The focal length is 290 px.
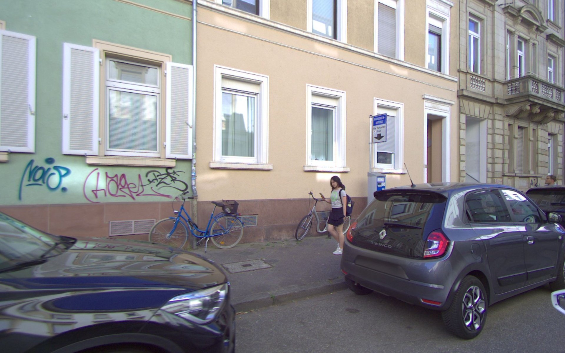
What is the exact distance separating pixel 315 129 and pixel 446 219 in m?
5.96

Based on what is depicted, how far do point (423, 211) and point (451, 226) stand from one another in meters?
0.31

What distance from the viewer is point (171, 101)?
5829mm

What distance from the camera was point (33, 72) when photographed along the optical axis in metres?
4.87

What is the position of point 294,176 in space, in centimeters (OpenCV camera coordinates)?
(24, -5, 736)

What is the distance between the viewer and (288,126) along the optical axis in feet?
23.8

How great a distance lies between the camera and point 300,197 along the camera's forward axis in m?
7.43

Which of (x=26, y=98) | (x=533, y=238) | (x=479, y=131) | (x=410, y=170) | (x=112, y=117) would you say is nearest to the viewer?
(x=533, y=238)

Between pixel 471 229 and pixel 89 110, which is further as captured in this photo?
pixel 89 110

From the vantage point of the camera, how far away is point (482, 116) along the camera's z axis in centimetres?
1177

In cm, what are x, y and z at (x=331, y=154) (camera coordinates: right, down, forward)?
(135, -66, 827)

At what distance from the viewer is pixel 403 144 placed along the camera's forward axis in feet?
30.9

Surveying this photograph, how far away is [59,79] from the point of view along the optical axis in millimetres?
4982

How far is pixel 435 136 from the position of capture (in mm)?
10893

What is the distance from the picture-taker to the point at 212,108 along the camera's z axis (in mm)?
6327

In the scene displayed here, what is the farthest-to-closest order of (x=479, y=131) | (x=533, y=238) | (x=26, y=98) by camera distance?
(x=479, y=131) → (x=26, y=98) → (x=533, y=238)

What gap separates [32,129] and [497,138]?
15011 millimetres

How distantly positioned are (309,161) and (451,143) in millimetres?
6318

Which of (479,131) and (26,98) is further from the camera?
(479,131)

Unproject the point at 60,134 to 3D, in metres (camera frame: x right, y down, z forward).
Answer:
(-3.89, -0.74, 5.02)

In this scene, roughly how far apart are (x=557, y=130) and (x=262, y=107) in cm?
1714

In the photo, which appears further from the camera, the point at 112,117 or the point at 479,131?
the point at 479,131

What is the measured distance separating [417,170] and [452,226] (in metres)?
7.34
